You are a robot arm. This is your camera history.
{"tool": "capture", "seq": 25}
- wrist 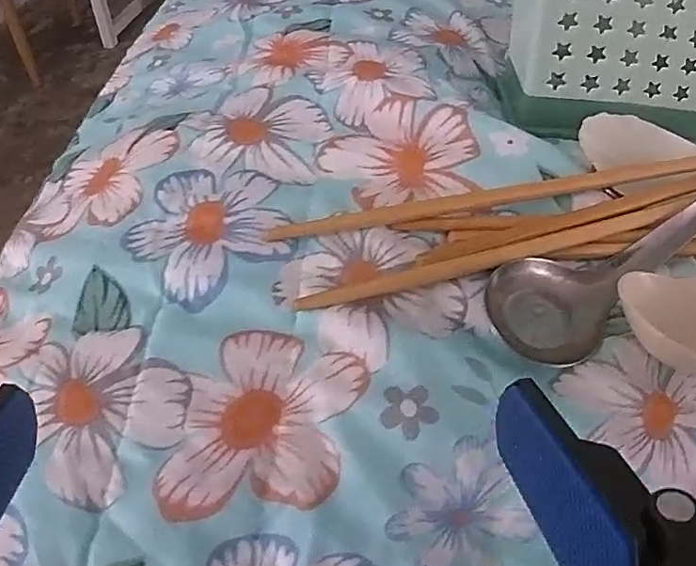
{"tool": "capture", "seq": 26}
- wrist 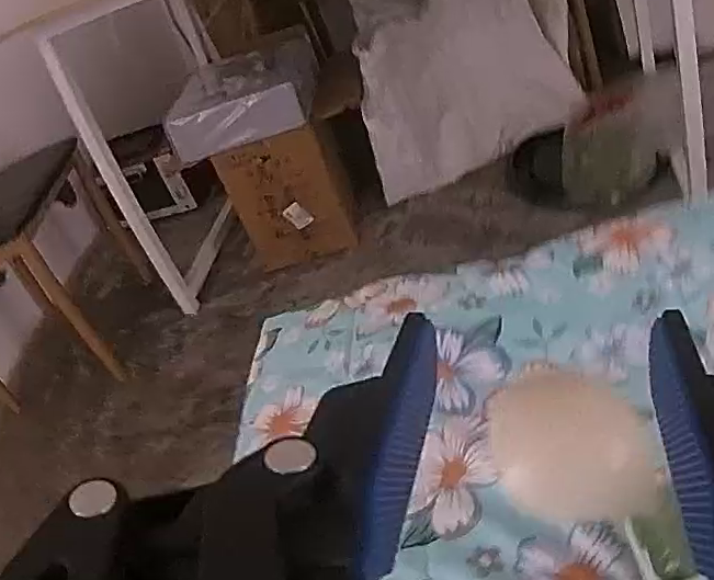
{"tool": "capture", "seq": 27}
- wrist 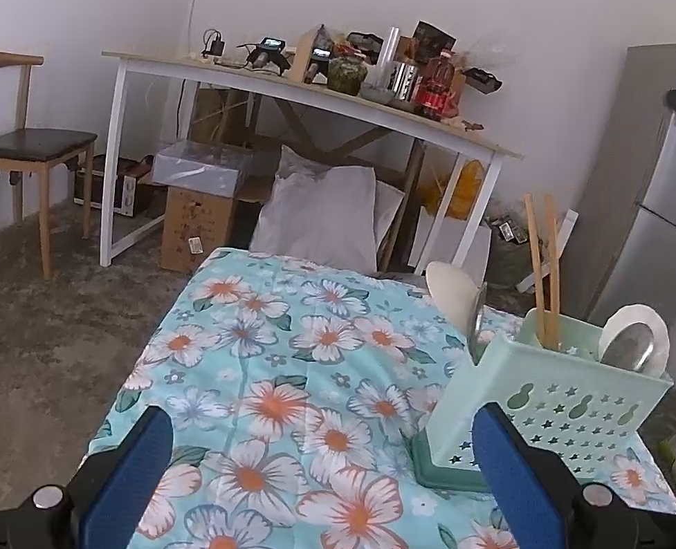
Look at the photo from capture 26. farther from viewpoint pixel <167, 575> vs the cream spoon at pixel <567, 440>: the cream spoon at pixel <567, 440>
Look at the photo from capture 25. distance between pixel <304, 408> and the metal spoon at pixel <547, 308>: 0.096 m
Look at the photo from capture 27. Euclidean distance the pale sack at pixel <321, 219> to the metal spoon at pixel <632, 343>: 1.379 m
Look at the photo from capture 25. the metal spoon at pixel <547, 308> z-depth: 0.207 m
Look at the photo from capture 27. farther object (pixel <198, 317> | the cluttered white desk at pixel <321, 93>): the cluttered white desk at pixel <321, 93>
